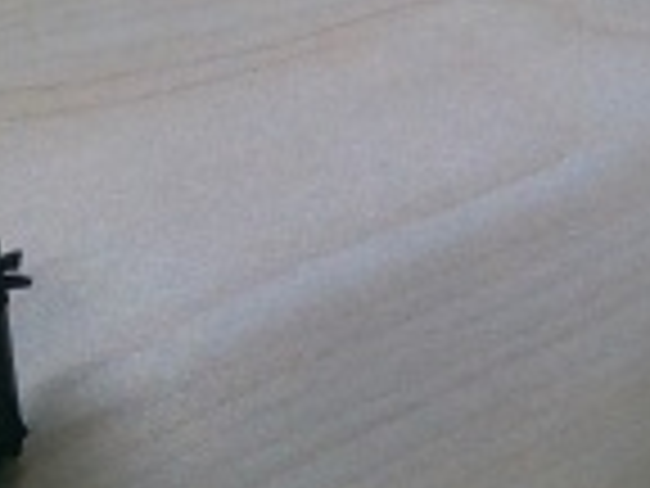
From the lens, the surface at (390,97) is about 12.6 centimetres away.
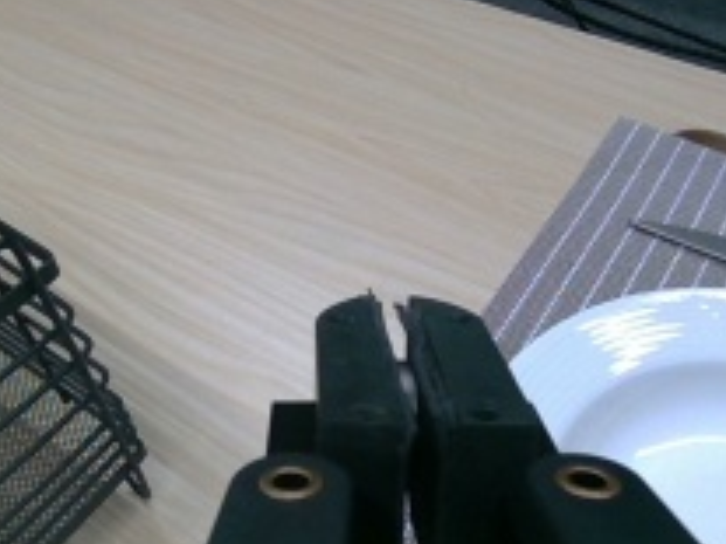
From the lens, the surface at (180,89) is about 48.0 centimetres away.
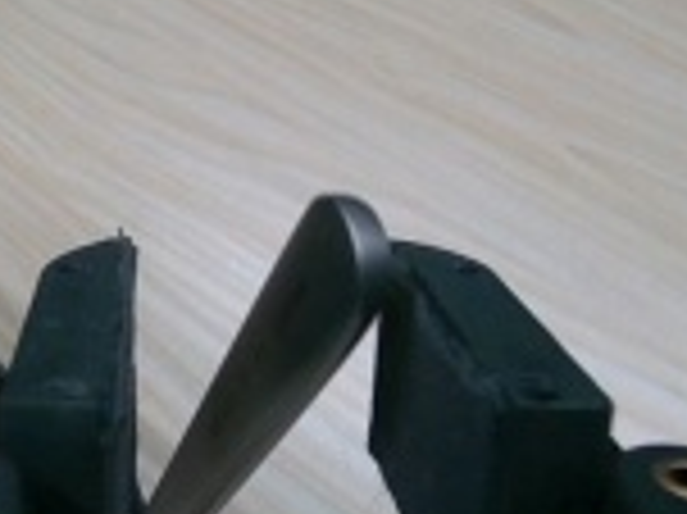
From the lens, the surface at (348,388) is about 30.9 centimetres away.
